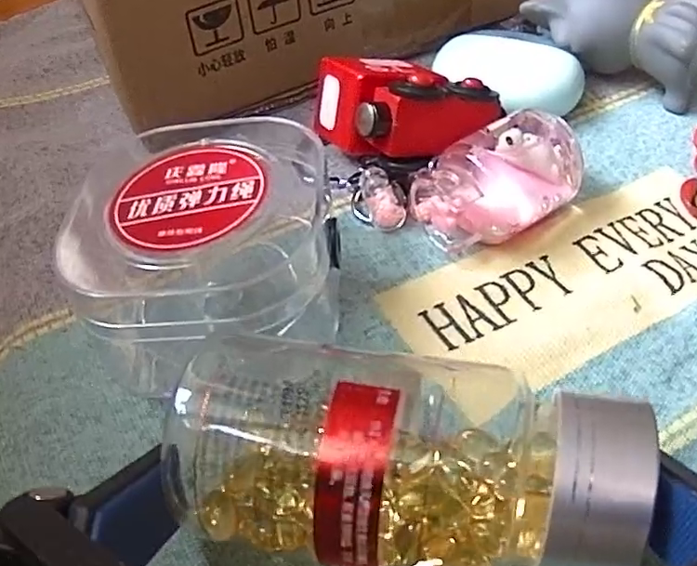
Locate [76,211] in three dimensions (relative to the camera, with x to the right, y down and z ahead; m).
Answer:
(-0.074, -0.019, 0.177)

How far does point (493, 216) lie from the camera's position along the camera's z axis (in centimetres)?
19.7

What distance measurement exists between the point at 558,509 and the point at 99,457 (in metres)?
0.120

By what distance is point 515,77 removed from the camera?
0.240 m

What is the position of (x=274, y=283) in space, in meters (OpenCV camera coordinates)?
(-0.017, 0.000, 0.161)

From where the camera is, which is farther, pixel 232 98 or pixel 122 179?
pixel 232 98

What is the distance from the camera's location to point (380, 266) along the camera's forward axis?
20.8 centimetres

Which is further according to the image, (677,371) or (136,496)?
(677,371)

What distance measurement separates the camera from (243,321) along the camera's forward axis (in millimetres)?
161

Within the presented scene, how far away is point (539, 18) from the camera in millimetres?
253

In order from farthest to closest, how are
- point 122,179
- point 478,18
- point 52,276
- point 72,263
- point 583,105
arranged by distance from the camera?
point 478,18 → point 583,105 → point 52,276 → point 122,179 → point 72,263

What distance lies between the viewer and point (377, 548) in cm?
11.5

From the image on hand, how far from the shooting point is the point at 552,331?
0.602 ft

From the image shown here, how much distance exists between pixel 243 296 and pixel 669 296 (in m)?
0.119

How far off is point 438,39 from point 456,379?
207 mm

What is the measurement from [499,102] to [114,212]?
126 millimetres

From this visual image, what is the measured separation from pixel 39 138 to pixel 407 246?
0.172 meters

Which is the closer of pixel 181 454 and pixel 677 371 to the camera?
pixel 181 454

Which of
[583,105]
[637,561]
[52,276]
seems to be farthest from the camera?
[583,105]

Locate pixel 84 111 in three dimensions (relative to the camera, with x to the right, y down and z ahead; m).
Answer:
(-0.119, -0.076, 0.287)

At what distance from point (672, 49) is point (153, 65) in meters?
0.188

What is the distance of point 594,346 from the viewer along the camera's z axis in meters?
0.178

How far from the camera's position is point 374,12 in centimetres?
26.5
